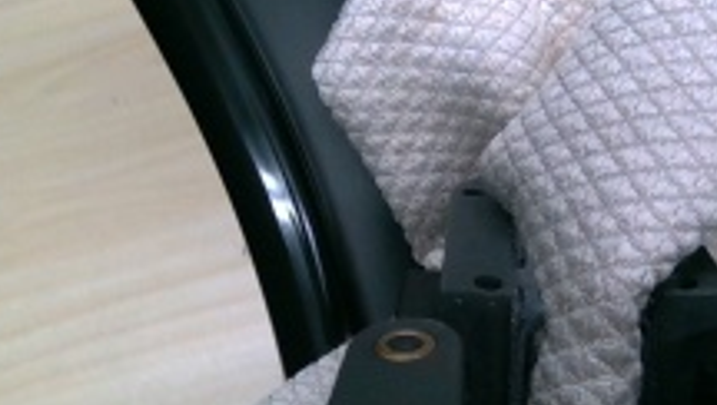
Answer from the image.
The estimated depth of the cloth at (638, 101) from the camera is 3 inches.
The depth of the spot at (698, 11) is 3 inches.
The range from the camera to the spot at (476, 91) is 4 inches.
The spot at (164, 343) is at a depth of 11 inches.
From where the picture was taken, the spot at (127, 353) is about 11 inches away.
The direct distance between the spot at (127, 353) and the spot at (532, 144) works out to 9 inches.
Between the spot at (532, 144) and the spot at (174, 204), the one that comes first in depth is the spot at (532, 144).
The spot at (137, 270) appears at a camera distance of 12 inches.
